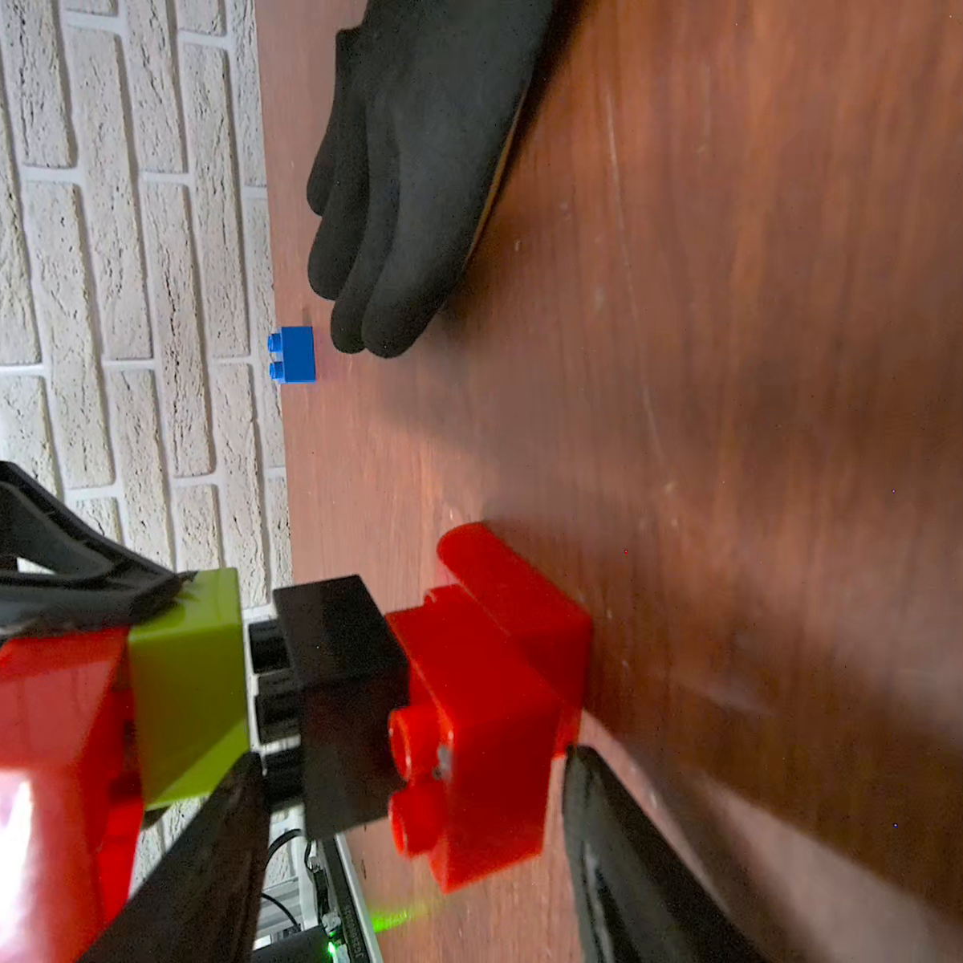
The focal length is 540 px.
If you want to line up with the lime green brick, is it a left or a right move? For alignment with the lime green brick, the direction of travel is left.
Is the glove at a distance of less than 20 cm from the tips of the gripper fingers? Yep
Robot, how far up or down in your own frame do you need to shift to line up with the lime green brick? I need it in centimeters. The up/down move of the end effector in its own frame that lines it up with the lime green brick is 1.1 cm up.
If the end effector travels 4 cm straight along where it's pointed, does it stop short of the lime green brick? Nope
